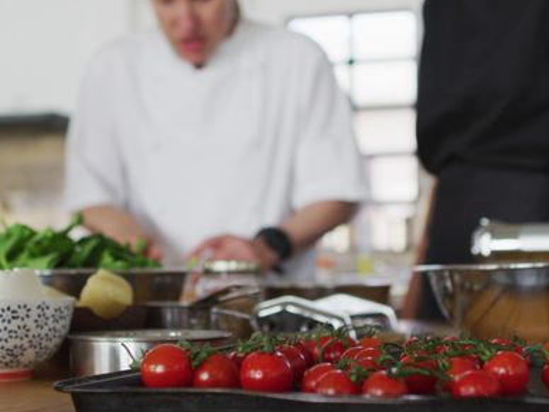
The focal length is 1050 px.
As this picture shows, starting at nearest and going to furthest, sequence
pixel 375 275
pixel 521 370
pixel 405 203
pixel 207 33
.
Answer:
pixel 521 370, pixel 207 33, pixel 375 275, pixel 405 203

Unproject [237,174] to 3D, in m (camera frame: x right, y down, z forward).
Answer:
(-0.08, -0.07, 2.21)

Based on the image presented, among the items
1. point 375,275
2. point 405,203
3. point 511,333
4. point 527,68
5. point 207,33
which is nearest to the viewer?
point 511,333

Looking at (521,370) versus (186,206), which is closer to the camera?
(521,370)

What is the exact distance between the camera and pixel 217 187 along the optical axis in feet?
7.28

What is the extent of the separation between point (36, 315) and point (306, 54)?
142cm

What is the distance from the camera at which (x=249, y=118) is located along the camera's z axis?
2242 millimetres

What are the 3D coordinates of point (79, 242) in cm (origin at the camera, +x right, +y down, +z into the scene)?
(-26, 5, 139)

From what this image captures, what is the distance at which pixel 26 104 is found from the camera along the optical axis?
703 centimetres

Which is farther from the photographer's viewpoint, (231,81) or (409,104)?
(409,104)

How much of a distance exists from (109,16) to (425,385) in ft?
21.3

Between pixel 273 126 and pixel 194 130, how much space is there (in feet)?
0.56

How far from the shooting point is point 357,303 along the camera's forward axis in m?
1.30

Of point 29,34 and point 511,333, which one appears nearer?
point 511,333

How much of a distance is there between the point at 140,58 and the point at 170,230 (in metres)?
0.39

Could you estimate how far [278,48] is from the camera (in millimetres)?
2251

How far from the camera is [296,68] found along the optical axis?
225cm

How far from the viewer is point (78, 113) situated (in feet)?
7.59

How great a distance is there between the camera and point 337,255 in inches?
254

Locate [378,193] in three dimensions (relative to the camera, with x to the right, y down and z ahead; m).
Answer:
(0.67, -0.08, 6.73)

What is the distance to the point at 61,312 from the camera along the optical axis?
37.2 inches

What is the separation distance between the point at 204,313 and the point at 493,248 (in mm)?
379

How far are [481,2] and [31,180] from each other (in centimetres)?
496
